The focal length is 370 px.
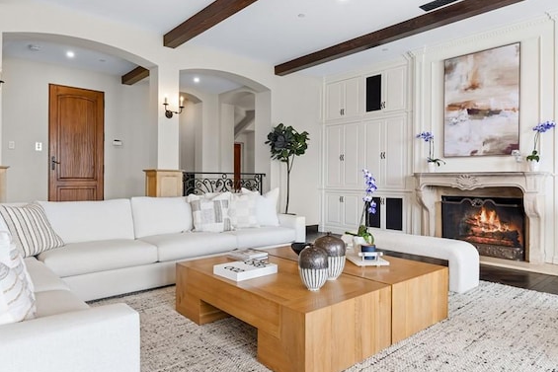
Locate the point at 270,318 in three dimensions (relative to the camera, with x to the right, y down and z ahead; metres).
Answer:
(-0.04, 0.65, 1.83)

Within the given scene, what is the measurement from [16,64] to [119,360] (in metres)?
6.04

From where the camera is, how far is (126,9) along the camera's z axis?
4.08 metres

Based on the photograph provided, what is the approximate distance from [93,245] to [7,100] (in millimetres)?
3998

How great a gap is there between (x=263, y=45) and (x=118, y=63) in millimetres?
2430

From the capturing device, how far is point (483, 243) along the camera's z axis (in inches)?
193

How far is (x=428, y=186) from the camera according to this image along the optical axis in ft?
17.3

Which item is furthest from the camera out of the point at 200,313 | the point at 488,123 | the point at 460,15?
the point at 488,123

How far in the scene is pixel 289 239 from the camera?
14.0 ft

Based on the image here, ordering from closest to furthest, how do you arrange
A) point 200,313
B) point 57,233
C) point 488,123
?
point 200,313 → point 57,233 → point 488,123

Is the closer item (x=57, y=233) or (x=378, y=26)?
(x=57, y=233)

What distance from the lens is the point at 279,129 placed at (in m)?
6.15

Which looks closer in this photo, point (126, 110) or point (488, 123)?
point (488, 123)

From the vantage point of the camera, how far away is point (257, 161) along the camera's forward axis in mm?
6662

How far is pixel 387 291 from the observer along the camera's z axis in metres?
2.10

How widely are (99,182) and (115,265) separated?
4.08 meters

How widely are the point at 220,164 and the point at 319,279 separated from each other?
21.6 feet

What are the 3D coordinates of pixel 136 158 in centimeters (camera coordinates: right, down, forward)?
(-268, -52, 685)

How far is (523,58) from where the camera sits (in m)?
4.46

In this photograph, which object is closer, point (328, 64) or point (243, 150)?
point (328, 64)

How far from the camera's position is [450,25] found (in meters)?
4.61

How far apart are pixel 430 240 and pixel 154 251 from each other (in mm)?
2484

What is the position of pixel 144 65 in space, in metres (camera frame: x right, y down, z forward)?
(-1.83, -1.64, 4.93)
